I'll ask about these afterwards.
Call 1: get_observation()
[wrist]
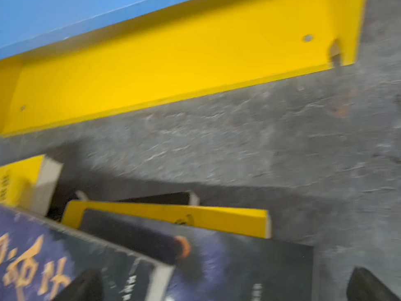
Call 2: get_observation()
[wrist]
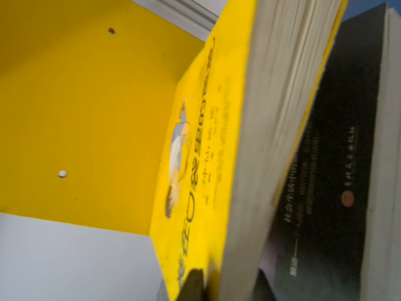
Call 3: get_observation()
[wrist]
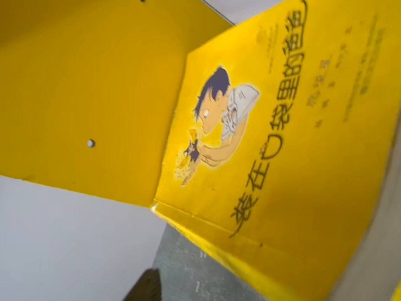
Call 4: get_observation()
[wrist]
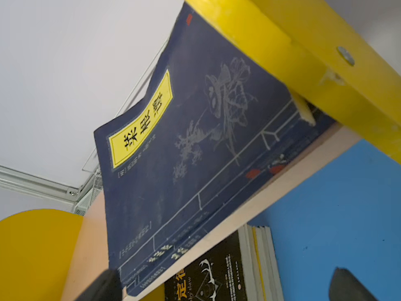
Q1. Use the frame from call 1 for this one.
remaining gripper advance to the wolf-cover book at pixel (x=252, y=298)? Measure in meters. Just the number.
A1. 0.057

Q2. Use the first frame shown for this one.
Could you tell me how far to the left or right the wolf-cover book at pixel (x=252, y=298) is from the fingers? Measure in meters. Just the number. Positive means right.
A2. 0.021

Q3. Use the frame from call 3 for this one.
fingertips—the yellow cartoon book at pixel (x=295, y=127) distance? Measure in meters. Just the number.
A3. 0.056

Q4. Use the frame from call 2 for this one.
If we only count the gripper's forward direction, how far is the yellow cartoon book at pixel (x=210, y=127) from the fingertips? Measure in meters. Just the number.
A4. 0.033

